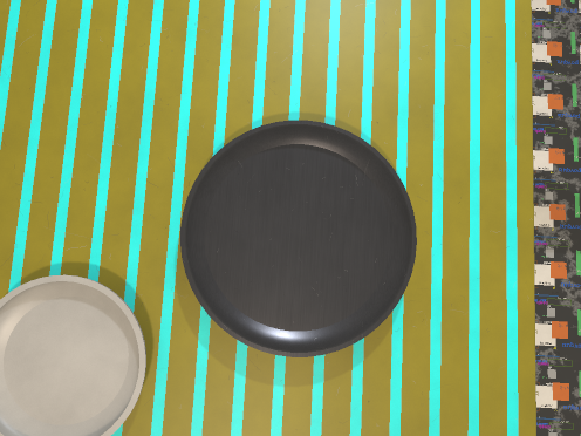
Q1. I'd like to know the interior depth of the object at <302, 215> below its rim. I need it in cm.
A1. about 1.5 centimetres

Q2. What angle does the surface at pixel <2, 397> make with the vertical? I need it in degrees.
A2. about 65 degrees

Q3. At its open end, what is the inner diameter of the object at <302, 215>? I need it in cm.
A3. about 18.3 centimetres

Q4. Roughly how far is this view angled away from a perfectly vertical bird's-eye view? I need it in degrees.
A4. about 5 degrees

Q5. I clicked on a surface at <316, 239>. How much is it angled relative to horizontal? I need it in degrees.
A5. about 0 degrees

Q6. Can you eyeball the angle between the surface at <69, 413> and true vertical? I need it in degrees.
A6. about 90 degrees

